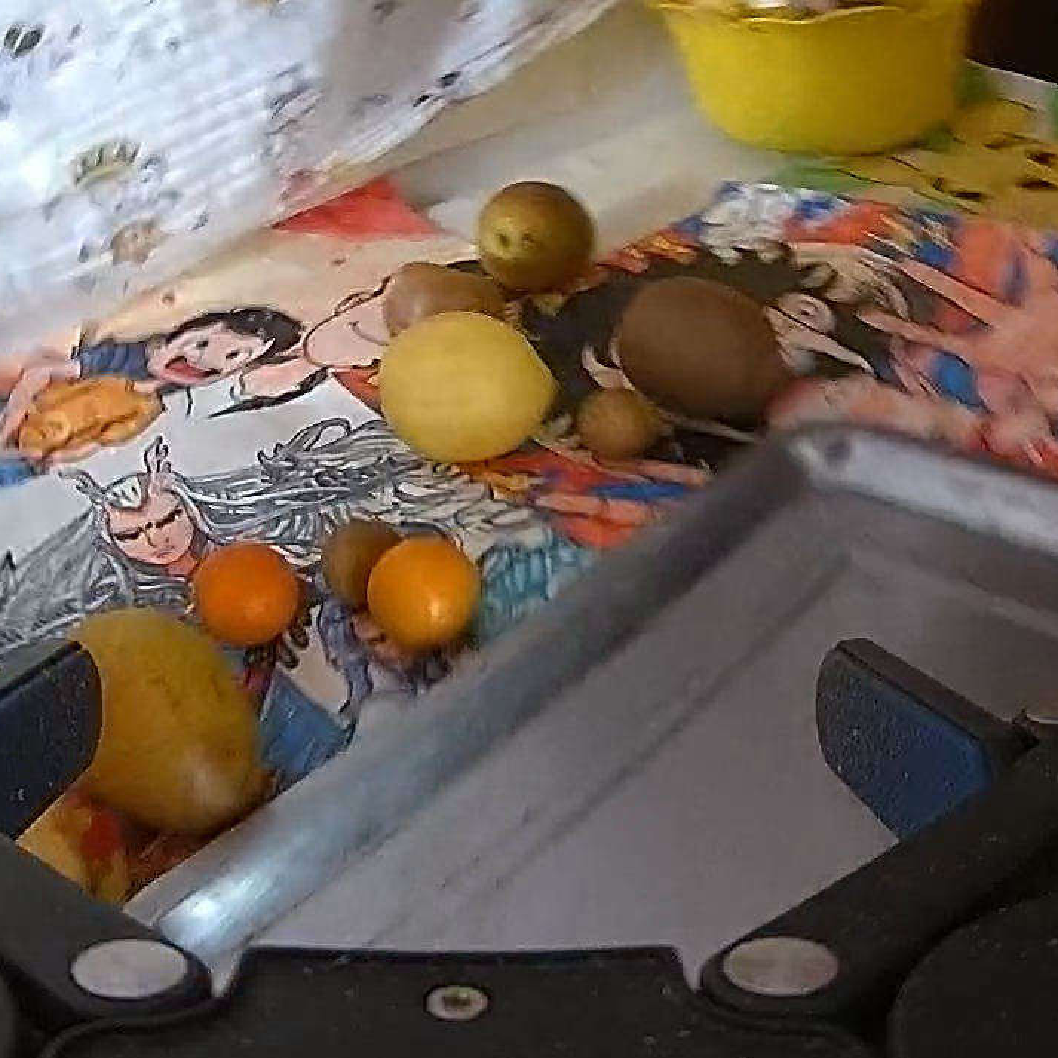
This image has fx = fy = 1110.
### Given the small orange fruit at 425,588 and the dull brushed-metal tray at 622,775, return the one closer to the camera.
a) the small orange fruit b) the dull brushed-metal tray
b

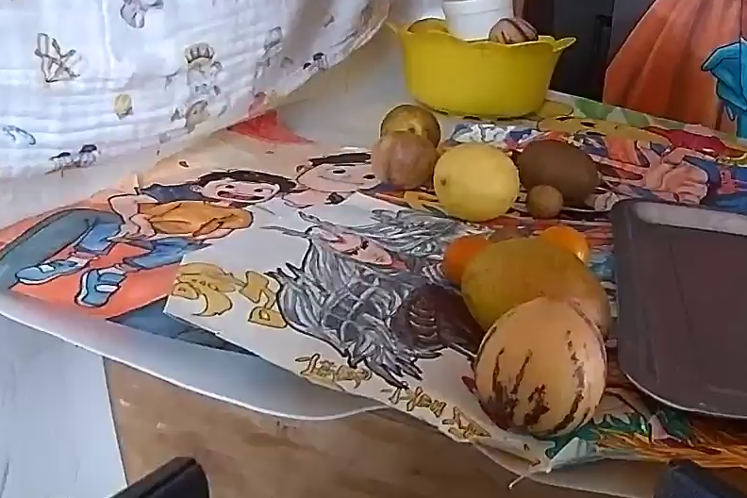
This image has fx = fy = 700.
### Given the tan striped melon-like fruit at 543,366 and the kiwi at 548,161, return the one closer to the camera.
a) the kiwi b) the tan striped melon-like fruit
b

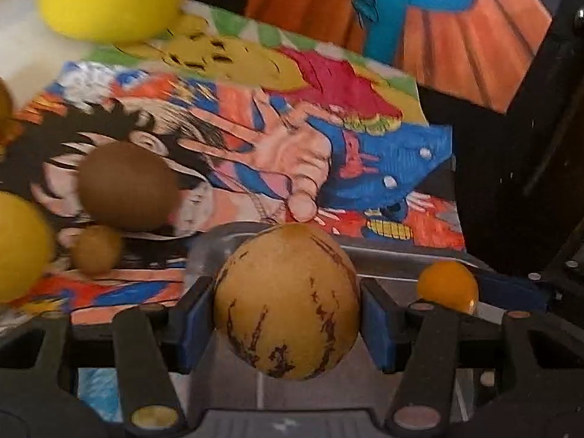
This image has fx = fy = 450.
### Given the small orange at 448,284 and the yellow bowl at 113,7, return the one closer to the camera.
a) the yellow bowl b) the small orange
b

